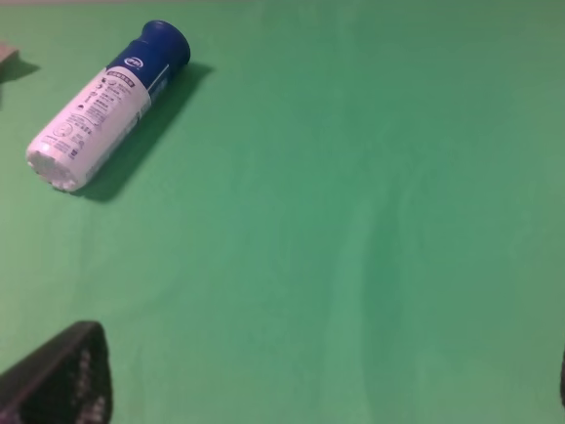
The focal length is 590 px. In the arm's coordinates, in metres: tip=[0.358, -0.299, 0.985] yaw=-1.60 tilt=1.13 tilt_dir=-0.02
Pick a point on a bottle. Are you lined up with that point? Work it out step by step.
Bottle: pixel (83, 135)
Going straight down, the gripper lands: below the picture
Error right in the picture ≈ -0.177 m
Error up in the picture ≈ 0.274 m
Picture right, in the arm's axes = (cos(yaw), sin(yaw)) = (cos(-1.60), sin(-1.60)) = (-0.029, -1.000)
Picture up, in the arm's axes = (-sin(yaw), cos(yaw)) = (1.000, -0.029)
Move = error right · picture right + error up · picture up = -0.177 · (-0.029, -1.000) + 0.274 · (1.000, -0.029) = (0.279, 0.169) m
Goal = tip + move = (0.358, -0.299) + (0.279, 0.169) = (0.637, -0.130) m
Length of the move = √(0.279² + 0.169²) = 0.326 m
Lined up (within 0.02 m)? 0.326 ≥ 0.02, so no
